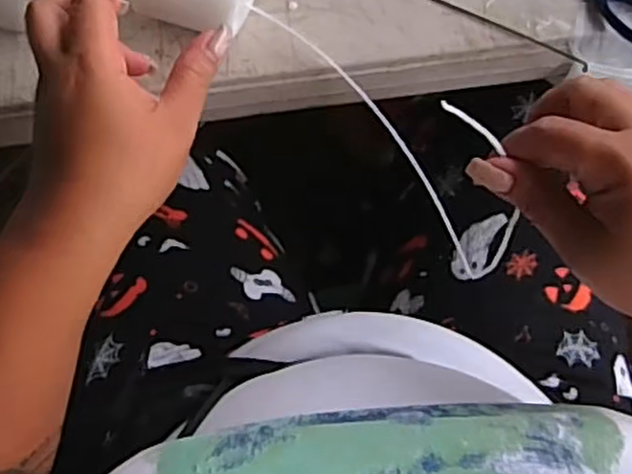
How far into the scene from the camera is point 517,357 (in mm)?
460

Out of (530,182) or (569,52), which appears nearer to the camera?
(530,182)

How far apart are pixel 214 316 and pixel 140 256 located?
76 millimetres

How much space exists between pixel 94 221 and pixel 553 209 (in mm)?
198

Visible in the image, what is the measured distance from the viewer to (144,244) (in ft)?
1.754

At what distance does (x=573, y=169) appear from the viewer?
0.926ft

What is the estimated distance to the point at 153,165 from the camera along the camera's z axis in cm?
31.7

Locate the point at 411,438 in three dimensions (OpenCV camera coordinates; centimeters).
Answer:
(3.5, 7.2, 26.4)

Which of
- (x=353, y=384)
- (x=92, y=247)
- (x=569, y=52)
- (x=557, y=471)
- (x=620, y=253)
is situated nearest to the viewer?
(x=557, y=471)

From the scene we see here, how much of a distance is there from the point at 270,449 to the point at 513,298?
10.63 inches

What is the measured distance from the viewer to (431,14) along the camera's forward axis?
42.0 centimetres

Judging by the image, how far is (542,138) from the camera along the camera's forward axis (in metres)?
0.290

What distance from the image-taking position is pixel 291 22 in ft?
1.377

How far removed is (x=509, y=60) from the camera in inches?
16.79

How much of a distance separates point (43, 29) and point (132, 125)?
64 mm

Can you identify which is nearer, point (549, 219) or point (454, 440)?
point (454, 440)

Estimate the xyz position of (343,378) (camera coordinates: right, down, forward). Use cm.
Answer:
(1.5, 7.2, 37.3)

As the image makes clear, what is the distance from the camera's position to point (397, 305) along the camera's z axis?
1.685 ft

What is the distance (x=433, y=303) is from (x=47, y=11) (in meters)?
0.313

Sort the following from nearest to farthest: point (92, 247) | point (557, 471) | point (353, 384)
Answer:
point (557, 471) < point (92, 247) < point (353, 384)

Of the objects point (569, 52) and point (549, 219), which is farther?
point (569, 52)

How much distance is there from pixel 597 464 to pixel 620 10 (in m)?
0.288

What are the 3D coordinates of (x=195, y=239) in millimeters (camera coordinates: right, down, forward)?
(-92, 1, 542)
